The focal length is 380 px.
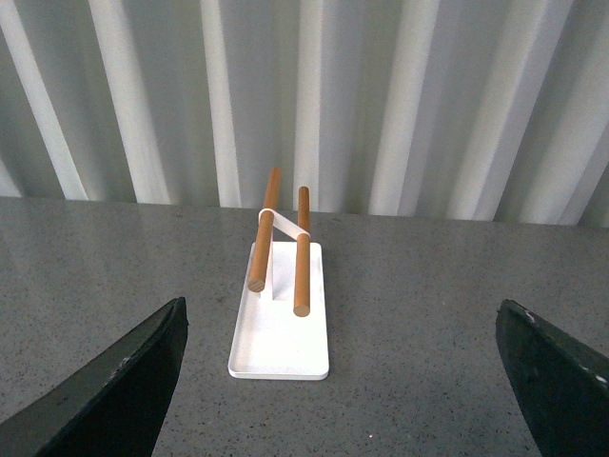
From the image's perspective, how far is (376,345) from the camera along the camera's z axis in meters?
0.447

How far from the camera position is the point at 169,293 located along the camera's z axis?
51.0 centimetres

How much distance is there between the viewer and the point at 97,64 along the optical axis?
0.614 metres

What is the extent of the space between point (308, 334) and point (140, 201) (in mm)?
465

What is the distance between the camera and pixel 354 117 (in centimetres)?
63.7

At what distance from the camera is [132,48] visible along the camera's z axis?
56.9cm

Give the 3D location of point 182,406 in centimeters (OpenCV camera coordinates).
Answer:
(-12.0, 16.9, 37.1)

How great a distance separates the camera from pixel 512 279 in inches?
22.43

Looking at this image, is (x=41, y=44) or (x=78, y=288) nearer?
(x=78, y=288)

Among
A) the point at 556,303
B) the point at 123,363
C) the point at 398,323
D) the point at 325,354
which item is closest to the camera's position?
the point at 123,363

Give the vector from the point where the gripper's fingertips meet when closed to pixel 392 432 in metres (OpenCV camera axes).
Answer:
(0.075, 0.166, 0.255)

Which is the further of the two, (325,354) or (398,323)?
(398,323)

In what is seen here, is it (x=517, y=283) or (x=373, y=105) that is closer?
(x=517, y=283)

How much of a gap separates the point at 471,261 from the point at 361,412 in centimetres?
34.4

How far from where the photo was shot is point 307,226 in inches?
18.14

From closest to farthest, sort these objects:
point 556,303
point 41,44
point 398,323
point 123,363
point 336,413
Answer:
point 123,363, point 336,413, point 398,323, point 556,303, point 41,44

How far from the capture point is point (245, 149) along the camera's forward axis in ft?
2.187

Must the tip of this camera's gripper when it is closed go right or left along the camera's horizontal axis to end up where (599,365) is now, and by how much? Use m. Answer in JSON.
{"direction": "right", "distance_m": 0.049}

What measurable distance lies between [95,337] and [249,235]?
0.280 metres

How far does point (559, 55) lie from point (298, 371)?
604mm

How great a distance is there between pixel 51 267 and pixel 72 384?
0.586 m

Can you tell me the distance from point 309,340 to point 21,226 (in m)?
0.551

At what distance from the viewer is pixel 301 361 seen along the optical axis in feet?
1.375

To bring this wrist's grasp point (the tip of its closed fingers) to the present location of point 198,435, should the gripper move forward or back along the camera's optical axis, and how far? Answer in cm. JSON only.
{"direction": "forward", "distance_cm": 24.5}

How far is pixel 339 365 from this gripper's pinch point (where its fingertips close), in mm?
343

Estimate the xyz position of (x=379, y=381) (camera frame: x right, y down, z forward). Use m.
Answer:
(0.080, 0.157, 0.405)

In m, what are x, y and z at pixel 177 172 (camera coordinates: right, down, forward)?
(-0.238, -0.115, 0.712)
